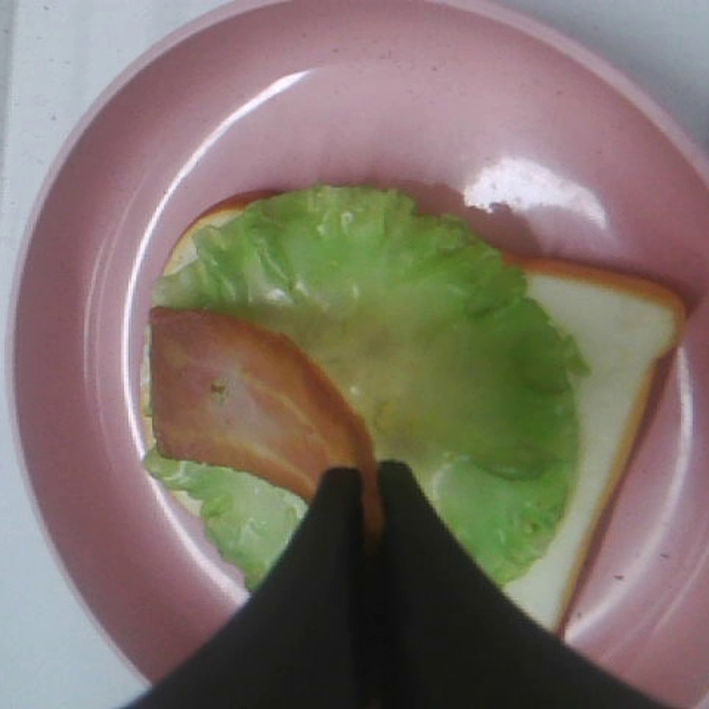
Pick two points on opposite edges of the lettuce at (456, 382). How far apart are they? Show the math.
Physical size ≈ 10.0 cm
Edge pixels: (245, 209), (572, 477)
Apparent size = √((572 − 245)² + (477 − 209)²) = 423 px
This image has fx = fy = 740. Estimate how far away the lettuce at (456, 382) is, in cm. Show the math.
Depth = focal length × physical size / apparent size = 740 × 10.0 / 423 = 17.5 cm
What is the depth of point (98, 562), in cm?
22.4
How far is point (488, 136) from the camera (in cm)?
18.2
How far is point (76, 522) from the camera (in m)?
0.225
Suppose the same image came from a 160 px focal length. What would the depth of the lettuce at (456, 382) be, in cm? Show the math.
Depth = focal length × physical size / apparent size = 160 × 10.0 / 423 = 3.8 cm
